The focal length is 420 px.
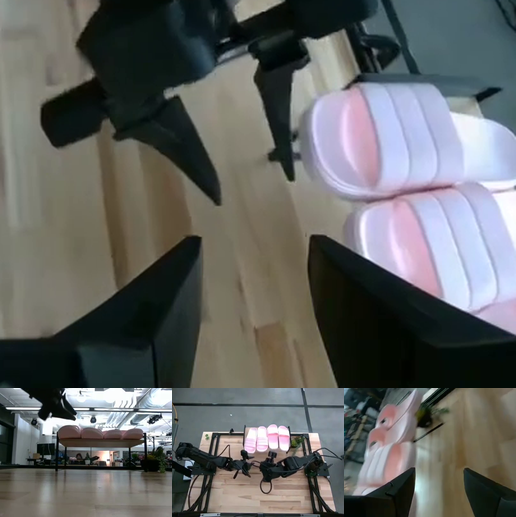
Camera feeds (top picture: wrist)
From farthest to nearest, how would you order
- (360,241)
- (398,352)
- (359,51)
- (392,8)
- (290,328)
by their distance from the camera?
(392,8) > (359,51) > (290,328) > (360,241) > (398,352)

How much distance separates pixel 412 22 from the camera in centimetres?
235.3

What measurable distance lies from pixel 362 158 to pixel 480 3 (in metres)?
3.040

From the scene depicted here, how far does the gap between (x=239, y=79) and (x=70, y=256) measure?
305mm

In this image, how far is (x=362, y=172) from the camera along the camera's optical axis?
32.8cm

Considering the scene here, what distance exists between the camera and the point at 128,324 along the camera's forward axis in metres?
0.061

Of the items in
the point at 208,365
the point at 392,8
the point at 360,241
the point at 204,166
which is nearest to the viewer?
the point at 204,166

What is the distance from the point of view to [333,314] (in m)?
0.090

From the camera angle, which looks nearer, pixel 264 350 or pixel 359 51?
pixel 264 350

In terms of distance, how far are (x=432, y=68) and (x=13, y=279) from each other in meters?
2.370

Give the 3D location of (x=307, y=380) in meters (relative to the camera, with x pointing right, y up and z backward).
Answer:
(0.051, -0.197, -0.446)

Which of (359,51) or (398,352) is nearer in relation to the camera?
(398,352)

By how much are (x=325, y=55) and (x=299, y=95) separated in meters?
0.099

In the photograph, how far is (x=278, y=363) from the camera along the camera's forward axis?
0.437 m

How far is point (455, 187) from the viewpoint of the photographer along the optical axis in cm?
34.2

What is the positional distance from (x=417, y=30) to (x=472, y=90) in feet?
6.979

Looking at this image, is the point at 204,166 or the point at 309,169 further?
the point at 309,169

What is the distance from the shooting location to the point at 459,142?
35.2 cm

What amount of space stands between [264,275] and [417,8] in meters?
2.455

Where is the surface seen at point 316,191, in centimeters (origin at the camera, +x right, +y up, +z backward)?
(7.3, 0.4, -53.4)

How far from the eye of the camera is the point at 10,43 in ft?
1.367

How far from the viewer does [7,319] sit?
338 mm

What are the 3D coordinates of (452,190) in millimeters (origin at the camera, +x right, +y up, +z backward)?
(152, 3, -336)
